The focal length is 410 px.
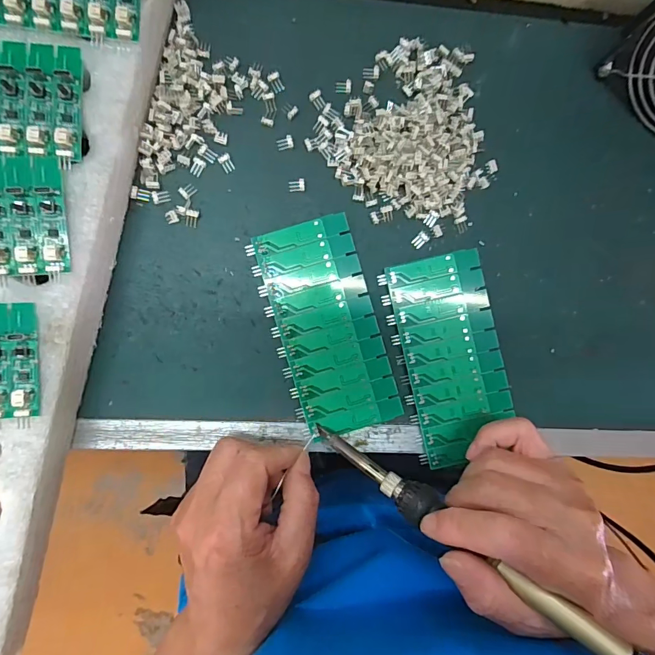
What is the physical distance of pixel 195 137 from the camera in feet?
0.875

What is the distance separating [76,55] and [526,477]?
0.338 metres

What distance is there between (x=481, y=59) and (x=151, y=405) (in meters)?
0.325

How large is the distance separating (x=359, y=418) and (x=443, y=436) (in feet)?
0.195

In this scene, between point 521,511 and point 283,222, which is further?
point 283,222

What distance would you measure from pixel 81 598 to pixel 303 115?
145.9 centimetres

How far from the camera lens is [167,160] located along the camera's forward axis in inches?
10.41

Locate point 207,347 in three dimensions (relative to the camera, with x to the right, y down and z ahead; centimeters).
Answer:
(-7.9, 1.3, 27.4)

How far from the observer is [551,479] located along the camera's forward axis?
0.218m

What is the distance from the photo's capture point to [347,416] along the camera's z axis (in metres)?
0.274

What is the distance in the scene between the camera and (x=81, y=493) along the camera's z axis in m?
1.217

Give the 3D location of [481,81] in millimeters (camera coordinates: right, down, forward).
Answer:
(107, -171, 287)

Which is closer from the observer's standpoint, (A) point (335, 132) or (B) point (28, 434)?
(B) point (28, 434)

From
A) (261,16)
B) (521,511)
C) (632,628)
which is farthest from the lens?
(261,16)

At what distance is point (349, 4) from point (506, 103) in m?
0.128

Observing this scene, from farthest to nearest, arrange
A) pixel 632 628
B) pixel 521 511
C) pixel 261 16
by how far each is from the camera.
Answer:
pixel 261 16, pixel 632 628, pixel 521 511

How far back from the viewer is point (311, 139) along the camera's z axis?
275mm

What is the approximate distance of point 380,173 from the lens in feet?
0.895

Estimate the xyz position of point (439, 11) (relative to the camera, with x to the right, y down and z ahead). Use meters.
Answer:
(0.078, -0.219, 0.286)

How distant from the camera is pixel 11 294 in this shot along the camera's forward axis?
0.749 ft

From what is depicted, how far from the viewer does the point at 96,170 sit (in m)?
0.233

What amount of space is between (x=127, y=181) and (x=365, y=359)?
0.187m
